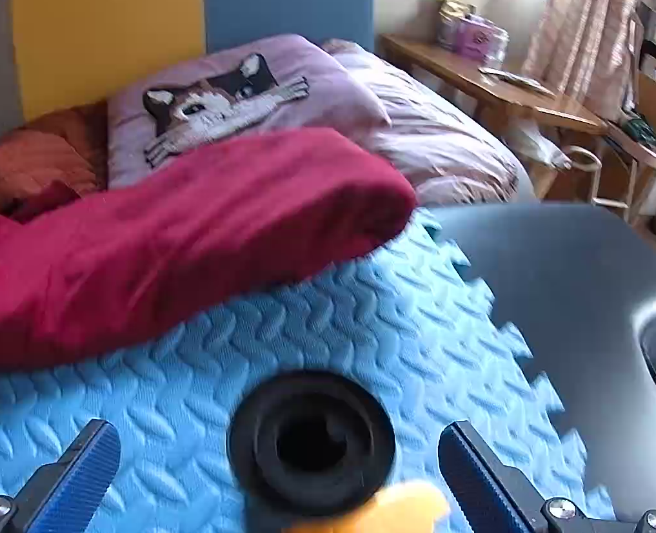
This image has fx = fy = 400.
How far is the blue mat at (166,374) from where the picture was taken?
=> 201 millimetres.
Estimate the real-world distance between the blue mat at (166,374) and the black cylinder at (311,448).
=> 111 millimetres.
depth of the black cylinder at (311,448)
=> 129 millimetres.
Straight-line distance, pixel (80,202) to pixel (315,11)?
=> 667 millimetres.
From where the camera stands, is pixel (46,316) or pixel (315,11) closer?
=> Pixel (46,316).
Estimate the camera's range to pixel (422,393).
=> 221 millimetres.
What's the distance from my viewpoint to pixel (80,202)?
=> 289 millimetres.
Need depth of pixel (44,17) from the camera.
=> 493 millimetres.
